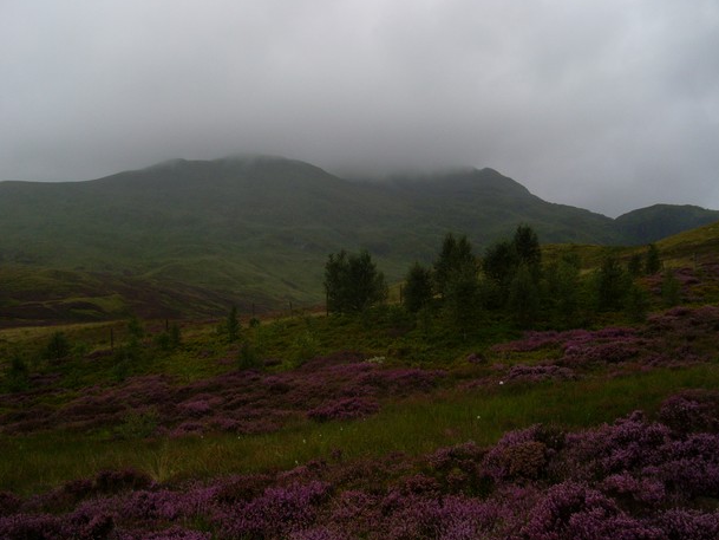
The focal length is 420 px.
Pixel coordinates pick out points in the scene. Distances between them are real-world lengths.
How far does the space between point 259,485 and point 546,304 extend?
44654mm

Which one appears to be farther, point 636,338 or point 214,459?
point 636,338

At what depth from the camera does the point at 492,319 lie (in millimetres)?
44489

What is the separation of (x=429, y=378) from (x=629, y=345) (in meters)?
10.7

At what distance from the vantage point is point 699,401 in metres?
8.60

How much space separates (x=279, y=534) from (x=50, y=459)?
40.2ft

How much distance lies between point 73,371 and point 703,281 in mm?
78209

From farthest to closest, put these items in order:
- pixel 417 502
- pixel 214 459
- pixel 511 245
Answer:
pixel 511 245 → pixel 214 459 → pixel 417 502

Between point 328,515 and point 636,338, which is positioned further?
point 636,338

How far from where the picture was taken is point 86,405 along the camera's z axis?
28.3 metres

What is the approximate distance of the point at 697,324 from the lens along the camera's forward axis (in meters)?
26.4

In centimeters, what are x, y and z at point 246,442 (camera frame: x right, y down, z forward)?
(-374, 570, 1370)

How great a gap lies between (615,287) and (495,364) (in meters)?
26.4

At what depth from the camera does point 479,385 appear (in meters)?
18.4

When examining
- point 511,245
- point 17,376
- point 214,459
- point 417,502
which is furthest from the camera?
point 511,245

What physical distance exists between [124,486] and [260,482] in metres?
3.57

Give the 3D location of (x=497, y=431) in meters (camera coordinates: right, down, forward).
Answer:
(3.41, 4.01, 10.26)

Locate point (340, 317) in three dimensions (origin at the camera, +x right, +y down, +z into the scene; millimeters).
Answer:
(-2780, 7049, 61459)

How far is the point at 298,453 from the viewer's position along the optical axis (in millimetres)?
11151

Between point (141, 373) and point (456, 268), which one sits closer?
point (141, 373)

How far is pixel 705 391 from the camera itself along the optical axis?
9.03 meters

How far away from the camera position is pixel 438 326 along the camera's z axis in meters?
44.5

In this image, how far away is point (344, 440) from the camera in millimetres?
11832
